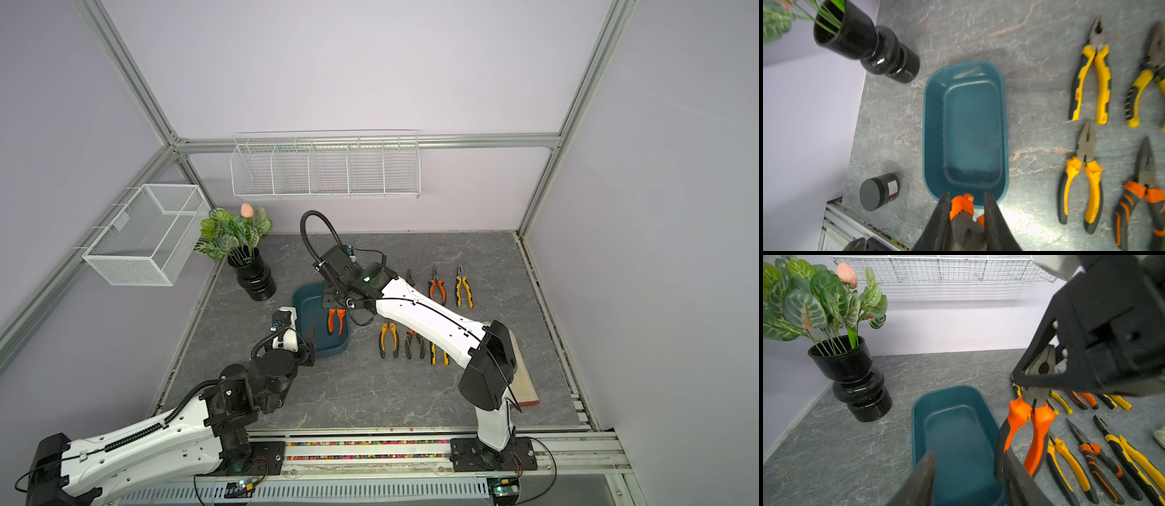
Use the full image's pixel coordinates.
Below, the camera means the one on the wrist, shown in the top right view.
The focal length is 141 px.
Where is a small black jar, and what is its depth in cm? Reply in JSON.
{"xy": [879, 191], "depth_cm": 32.3}
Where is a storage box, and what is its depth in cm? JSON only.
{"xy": [932, 130], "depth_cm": 30.7}
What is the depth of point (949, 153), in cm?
33.1
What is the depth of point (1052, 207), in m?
0.26
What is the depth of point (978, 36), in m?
0.34
